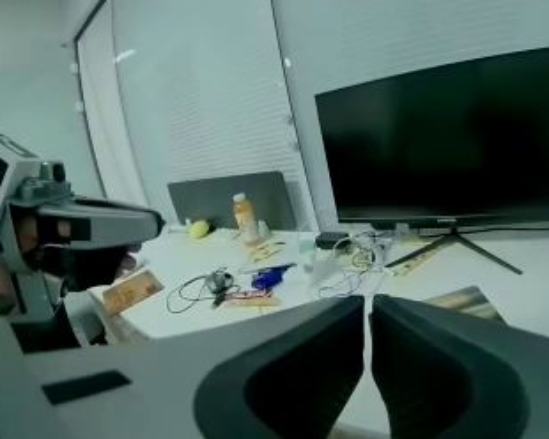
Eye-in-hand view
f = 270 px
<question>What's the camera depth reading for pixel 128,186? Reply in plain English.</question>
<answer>The depth of pixel 128,186 is 181.2 cm.</answer>
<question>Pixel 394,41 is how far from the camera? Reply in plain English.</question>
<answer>The camera depth at pixel 394,41 is 58.2 cm.</answer>
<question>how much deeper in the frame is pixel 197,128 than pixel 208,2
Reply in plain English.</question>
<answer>The difference in camera distance, pixel 197,128 minus pixel 208,2, is 27.9 cm.</answer>
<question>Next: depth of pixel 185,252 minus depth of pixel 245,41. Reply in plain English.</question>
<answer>The offset in depth of pixel 185,252 relative to pixel 245,41 is 31.2 cm.</answer>
